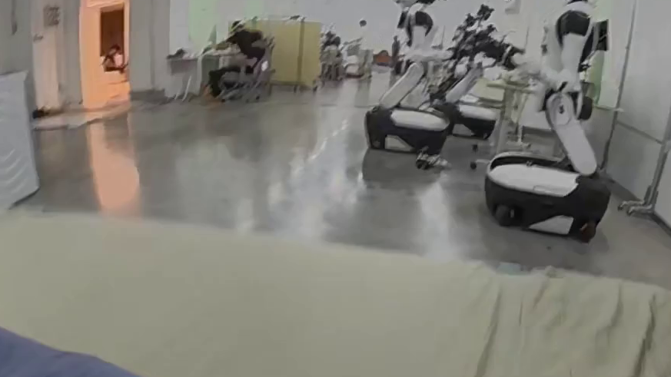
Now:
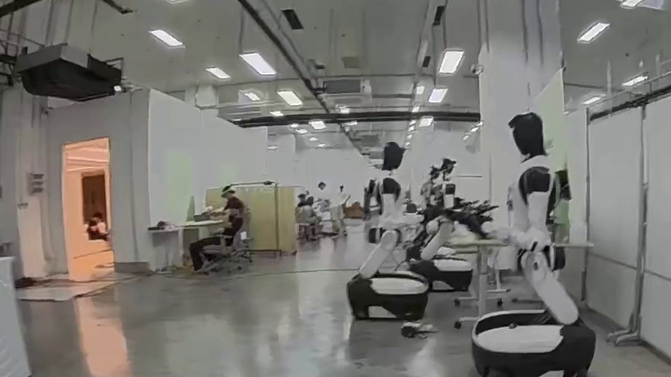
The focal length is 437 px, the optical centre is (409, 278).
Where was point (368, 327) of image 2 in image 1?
[382, 156]
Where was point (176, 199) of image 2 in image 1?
[198, 29]
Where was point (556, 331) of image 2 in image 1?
[571, 178]
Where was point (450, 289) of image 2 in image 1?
[470, 134]
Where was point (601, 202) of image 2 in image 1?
[637, 71]
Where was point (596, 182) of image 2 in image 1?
[635, 51]
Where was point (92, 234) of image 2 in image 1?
[108, 67]
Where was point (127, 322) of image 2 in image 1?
[138, 142]
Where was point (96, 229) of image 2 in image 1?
[113, 62]
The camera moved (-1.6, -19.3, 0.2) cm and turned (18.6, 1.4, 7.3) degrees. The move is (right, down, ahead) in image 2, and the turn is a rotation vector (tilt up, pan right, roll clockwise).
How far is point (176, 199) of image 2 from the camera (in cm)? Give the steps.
Match in image 1: (198, 29)
Lens distortion: too large to triangulate
Depth ≈ 692.3 cm
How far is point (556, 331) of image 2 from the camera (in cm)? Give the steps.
Match in image 1: (571, 178)
Lens distortion: too large to triangulate
Depth ≈ 235.3 cm
